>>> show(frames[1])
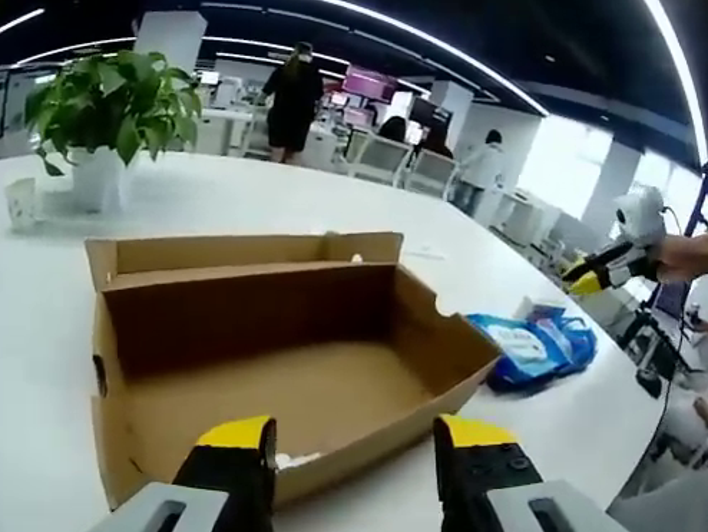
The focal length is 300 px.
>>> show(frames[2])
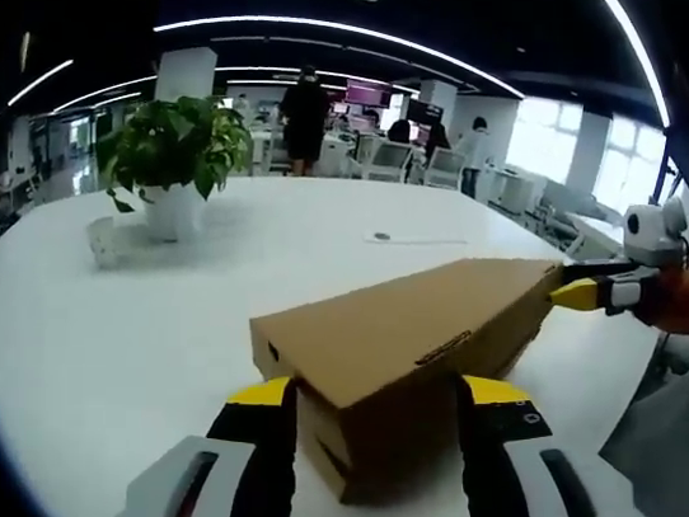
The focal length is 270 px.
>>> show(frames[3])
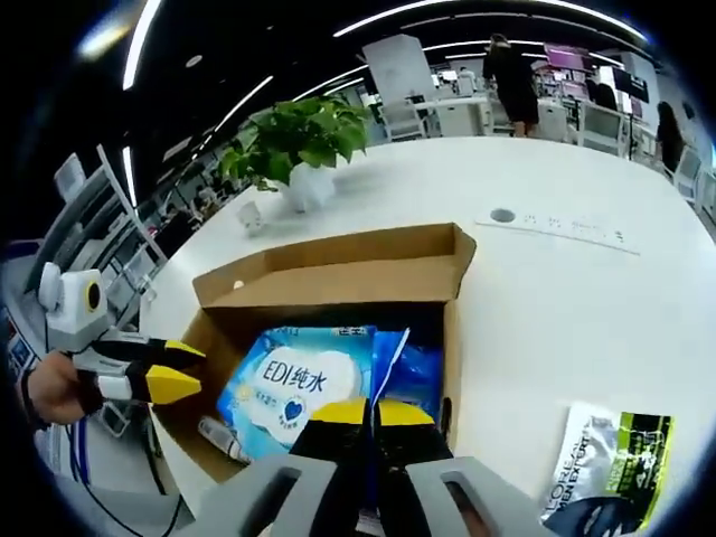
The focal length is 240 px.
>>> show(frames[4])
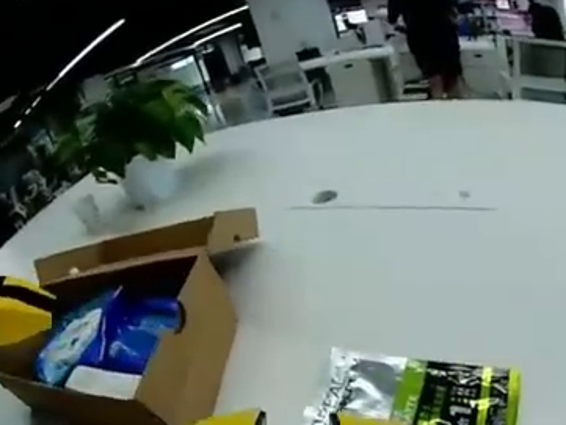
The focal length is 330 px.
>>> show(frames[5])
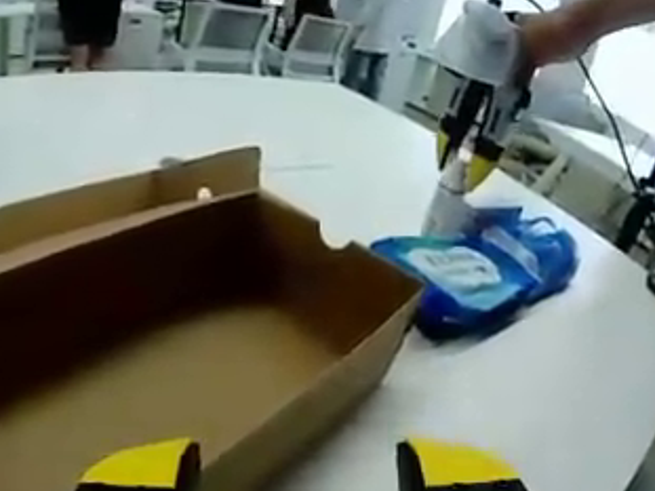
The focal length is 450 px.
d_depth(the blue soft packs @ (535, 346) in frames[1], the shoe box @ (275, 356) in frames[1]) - 9 centimetres
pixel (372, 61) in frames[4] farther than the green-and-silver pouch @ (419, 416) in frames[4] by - 266 centimetres
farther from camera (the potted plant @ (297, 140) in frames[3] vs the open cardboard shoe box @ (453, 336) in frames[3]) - the potted plant
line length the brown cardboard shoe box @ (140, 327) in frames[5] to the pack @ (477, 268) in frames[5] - 32 centimetres
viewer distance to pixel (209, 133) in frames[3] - 396 centimetres
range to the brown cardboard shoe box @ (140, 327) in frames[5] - 30 centimetres
